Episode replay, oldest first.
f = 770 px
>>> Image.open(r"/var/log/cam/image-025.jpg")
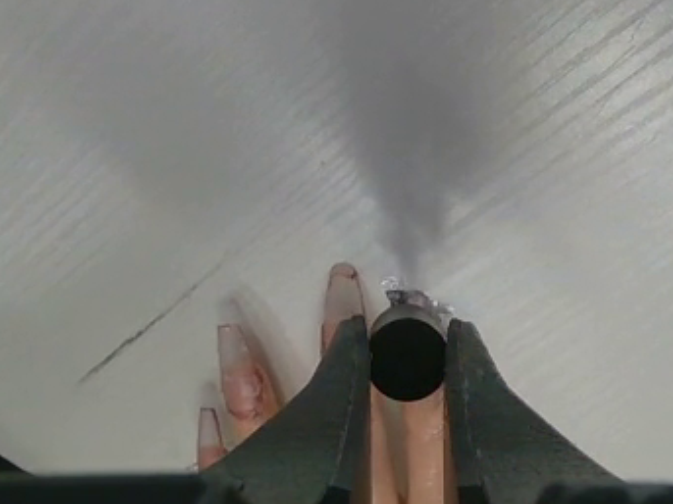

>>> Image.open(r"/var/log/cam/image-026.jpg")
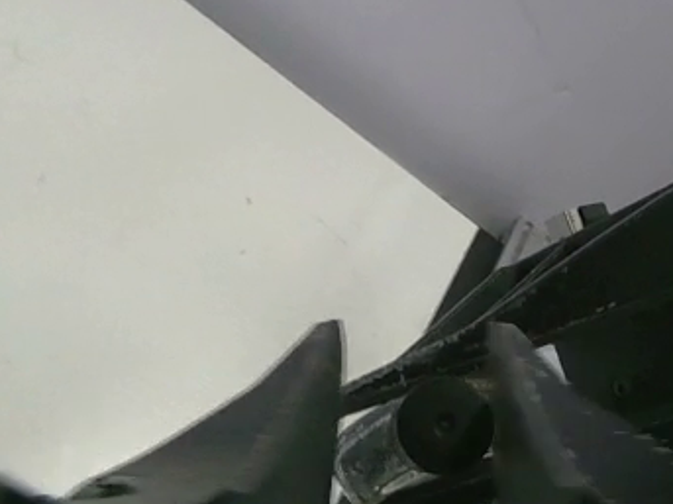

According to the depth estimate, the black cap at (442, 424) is 0.12 m from the camera.
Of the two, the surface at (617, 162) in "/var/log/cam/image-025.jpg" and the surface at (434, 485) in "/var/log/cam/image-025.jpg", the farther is the surface at (434, 485) in "/var/log/cam/image-025.jpg".
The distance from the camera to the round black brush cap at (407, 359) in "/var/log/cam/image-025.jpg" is 0.14 m.
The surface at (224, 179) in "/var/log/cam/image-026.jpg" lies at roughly 0.74 m from the camera.
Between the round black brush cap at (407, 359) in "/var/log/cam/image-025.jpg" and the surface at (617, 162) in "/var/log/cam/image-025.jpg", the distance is 0.06 m.
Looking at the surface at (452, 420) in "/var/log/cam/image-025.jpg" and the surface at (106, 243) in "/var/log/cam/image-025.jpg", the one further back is the surface at (106, 243) in "/var/log/cam/image-025.jpg".
